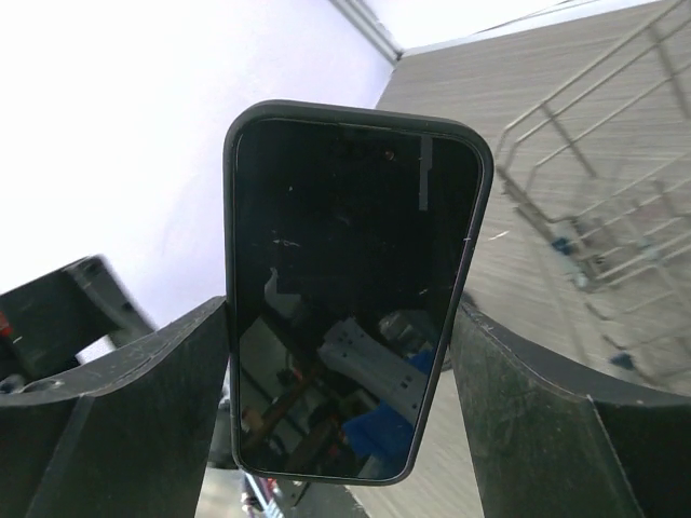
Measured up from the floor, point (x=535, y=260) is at 0.00 meters.
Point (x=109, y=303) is 0.37 meters above the floor.
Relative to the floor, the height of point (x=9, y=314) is 0.41 meters.
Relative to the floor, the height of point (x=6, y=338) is 0.41 meters.
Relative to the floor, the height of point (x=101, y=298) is 0.38 meters.
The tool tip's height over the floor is 0.34 meters.
